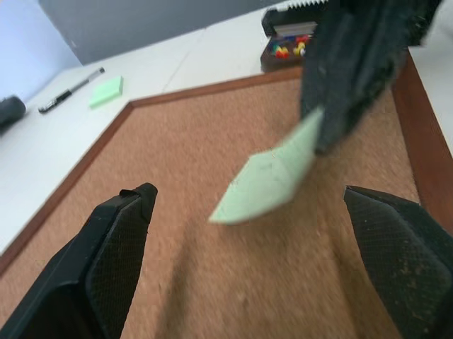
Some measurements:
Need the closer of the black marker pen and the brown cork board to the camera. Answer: The brown cork board
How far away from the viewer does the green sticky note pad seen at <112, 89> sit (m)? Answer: Roughly 0.433 m
